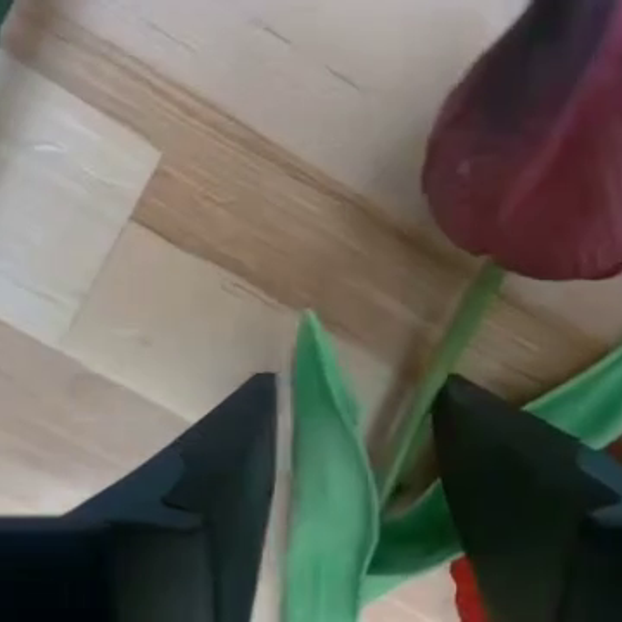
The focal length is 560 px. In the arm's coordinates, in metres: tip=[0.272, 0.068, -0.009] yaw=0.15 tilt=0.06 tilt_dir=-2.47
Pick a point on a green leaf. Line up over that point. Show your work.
Green leaf: pixel (327, 467)
Going straight down, the gripper lands at: (366, 397)
Error right in the picture ~ -0.008 m
Error up in the picture ~ -0.011 m
Picture right, in the arm's axes = (cos(yaw), sin(yaw)) = (cos(0.15), sin(0.15)) = (0.989, 0.149)
Picture up, in the arm's axes = (-sin(yaw), cos(yaw)) = (-0.149, 0.989)
Move = error right * picture right + error up * picture up = -0.008 * (0.989, 0.149) + (-0.011) * (-0.149, 0.989) = (-0.006, -0.012) m
Goal = tip + move = (0.272, 0.068) + (-0.006, -0.012) = (0.266, 0.056) m
Length of the move = sqrt((-0.006)**2 + (-0.012)**2) = 0.013 m
Lined up to begin with (within 0.02 m)? 0.013 < 0.02, so yes
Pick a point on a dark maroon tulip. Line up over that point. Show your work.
Dark maroon tulip: pixel (595, 128)
Going straight down, the gripper lands at: (366, 397)
Error right in the picture ~ 0.024 m
Error up in the picture ~ 0.053 m
Picture right, in the arm's axes = (cos(yaw), sin(yaw)) = (cos(0.15), sin(0.15)) = (0.989, 0.149)
Picture up, in the arm's axes = (-sin(yaw), cos(yaw)) = (-0.149, 0.989)
Move = error right * picture right + error up * picture up = 0.024 * (0.989, 0.149) + 0.053 * (-0.149, 0.989) = (0.016, 0.056) m
Goal = tip + move = (0.272, 0.068) + (0.016, 0.056) = (0.288, 0.124) m
Length of the move = sqrt(0.016**2 + 0.056**2) = 0.058 m
Lined up to begin with (within 0.02 m)? 0.058 >= 0.02, so no
